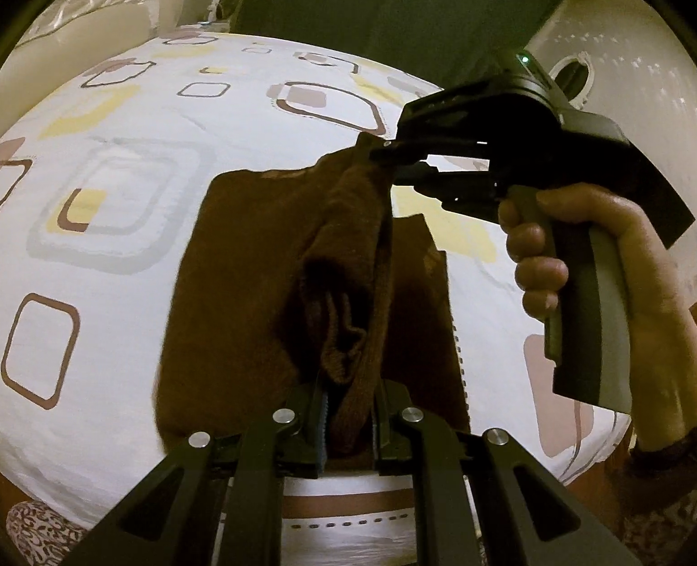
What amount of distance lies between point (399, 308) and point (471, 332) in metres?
0.118

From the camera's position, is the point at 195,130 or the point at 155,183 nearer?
the point at 155,183

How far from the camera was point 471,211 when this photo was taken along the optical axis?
20.4 centimetres

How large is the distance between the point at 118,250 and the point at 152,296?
0.073 m

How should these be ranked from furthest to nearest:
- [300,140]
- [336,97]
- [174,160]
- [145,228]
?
1. [336,97]
2. [300,140]
3. [174,160]
4. [145,228]

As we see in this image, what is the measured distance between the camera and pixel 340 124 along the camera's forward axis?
473 millimetres

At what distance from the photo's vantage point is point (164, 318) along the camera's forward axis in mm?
191

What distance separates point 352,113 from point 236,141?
297 mm

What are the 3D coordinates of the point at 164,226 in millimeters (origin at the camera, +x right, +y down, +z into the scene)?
(-188, -60, 236)

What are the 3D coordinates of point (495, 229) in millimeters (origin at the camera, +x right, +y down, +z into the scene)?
(269, -100, 454)

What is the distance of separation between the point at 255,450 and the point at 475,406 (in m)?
0.253

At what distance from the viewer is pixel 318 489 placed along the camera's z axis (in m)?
0.157

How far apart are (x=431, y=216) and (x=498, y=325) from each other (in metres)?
0.183

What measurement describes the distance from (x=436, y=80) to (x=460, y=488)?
10.146 feet

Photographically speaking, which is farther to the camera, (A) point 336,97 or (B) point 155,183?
(A) point 336,97

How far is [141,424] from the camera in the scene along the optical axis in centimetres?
14.0

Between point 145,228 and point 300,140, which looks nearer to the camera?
point 145,228

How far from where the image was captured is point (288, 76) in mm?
586

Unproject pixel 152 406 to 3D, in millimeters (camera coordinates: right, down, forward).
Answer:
(-144, 89, 151)

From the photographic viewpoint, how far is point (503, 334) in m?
0.311

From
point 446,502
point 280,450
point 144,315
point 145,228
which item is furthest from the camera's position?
point 145,228

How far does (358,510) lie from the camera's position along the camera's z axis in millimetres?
154

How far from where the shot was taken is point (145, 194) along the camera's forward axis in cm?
24.7
